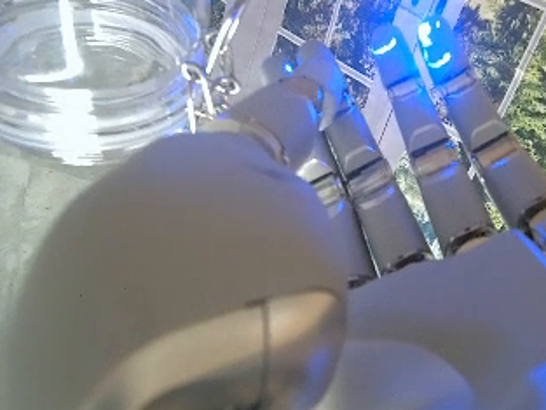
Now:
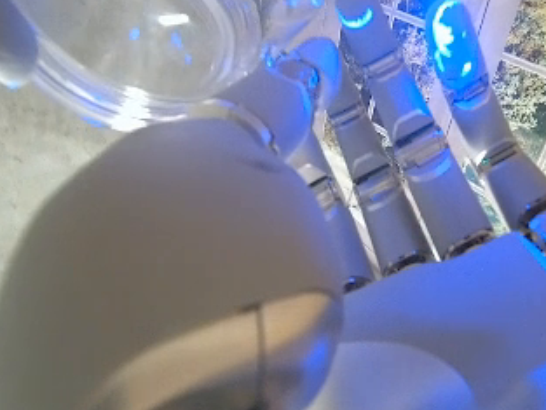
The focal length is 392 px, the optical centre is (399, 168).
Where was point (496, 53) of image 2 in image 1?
hidden
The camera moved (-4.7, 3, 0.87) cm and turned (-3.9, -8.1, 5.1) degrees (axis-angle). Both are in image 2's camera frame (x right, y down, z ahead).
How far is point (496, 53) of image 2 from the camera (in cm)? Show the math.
Match in image 1: hidden, so can't triangulate
Depth: about 60.3 cm
